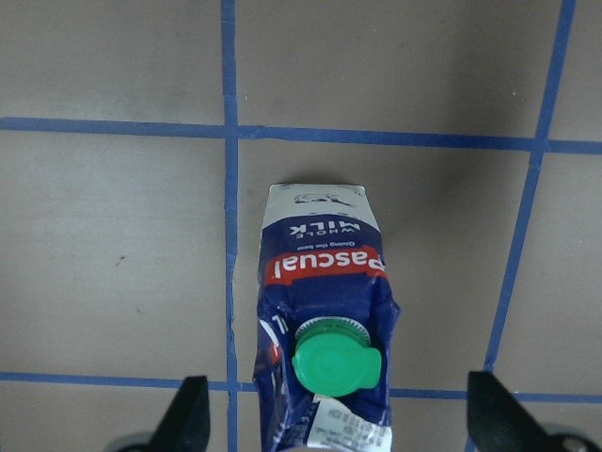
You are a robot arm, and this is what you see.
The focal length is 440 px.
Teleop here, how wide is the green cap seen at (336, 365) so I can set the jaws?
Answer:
about 35 mm
